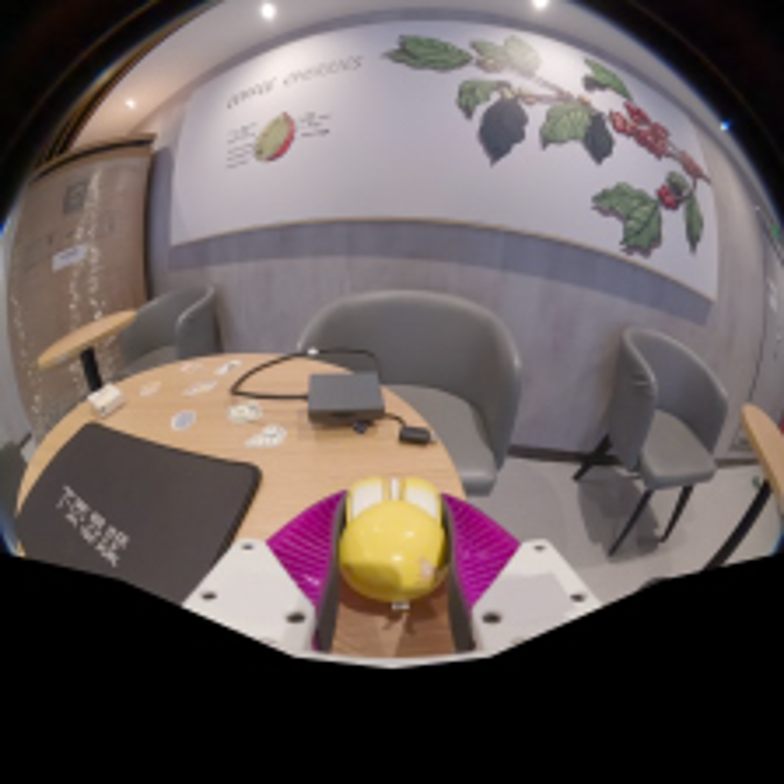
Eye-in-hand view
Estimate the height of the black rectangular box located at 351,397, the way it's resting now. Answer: around 3.4cm
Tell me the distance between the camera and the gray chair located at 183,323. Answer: around 107.0cm
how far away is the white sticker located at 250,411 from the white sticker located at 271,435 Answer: around 5.7cm
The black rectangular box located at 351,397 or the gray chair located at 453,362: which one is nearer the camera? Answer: the black rectangular box
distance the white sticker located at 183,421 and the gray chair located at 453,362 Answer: around 86.0cm
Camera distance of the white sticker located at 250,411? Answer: around 31.1cm
